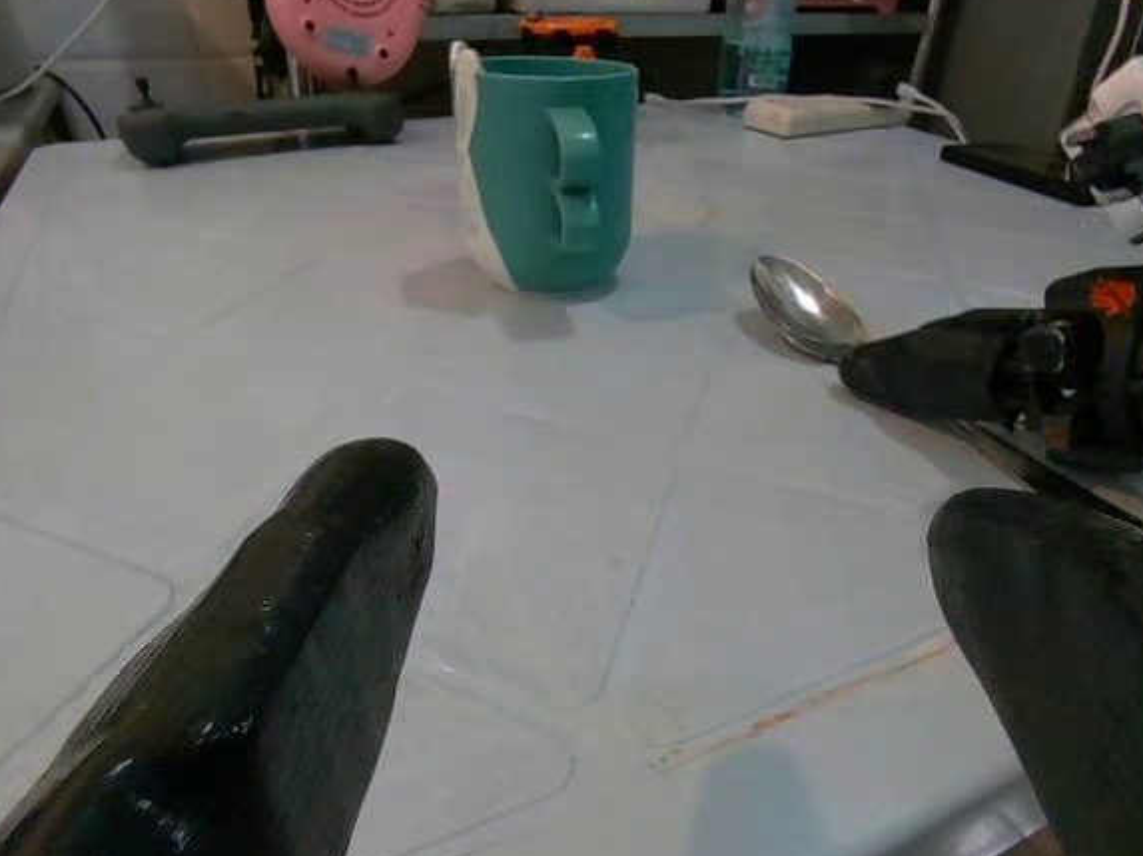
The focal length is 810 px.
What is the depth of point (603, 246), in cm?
35.8
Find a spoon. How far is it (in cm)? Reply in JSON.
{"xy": [800, 304], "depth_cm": 33.7}
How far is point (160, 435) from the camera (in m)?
0.272
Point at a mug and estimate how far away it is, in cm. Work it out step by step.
Position in the image: (557, 170)
Edges: (460, 168), (633, 173)
Span in the image = √((633 - 460)² + (173 - 168)²) = 173 px
True span ≈ 7.5 cm
Distance = focal length · true span / span in the image = 810 · 7.5 / 173 = 35.1 cm
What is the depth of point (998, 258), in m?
0.457
